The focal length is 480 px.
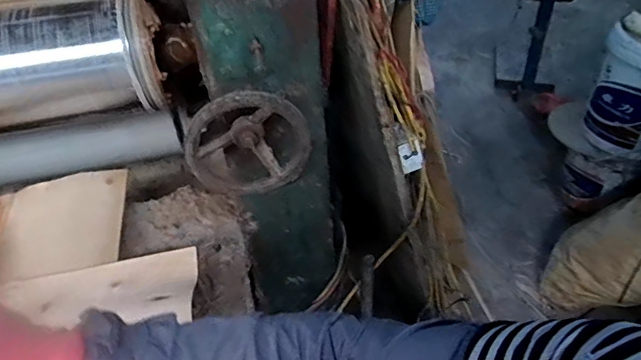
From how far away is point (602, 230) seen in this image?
1506 mm

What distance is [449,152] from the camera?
222.6 cm

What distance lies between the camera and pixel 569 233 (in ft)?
5.449

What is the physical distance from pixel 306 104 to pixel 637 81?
1332 millimetres

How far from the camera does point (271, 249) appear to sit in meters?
0.889

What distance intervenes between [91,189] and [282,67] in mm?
448

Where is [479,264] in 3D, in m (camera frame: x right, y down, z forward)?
(0.566, 0.300, 1.713)

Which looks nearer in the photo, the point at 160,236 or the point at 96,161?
the point at 160,236

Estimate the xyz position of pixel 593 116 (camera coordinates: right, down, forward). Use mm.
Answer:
(932, -216, 1616)

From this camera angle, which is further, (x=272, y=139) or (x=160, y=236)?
(x=160, y=236)

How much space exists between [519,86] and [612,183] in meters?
1.054

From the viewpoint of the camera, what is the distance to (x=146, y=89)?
0.818 metres

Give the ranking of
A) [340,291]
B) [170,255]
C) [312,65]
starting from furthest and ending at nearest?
[340,291] → [170,255] → [312,65]

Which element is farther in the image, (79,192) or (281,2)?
(79,192)

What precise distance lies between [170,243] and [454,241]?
1.182 meters

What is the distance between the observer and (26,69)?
0.765 meters

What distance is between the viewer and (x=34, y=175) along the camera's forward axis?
1.133m

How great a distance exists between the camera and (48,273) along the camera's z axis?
2.438ft

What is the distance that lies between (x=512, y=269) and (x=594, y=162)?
0.491 metres

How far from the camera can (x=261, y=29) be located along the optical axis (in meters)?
0.614

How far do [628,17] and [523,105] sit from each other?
4.082 feet

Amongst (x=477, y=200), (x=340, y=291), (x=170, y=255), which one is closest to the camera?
(x=170, y=255)

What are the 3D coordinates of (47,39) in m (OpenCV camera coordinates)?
(-0.426, -0.221, 0.763)
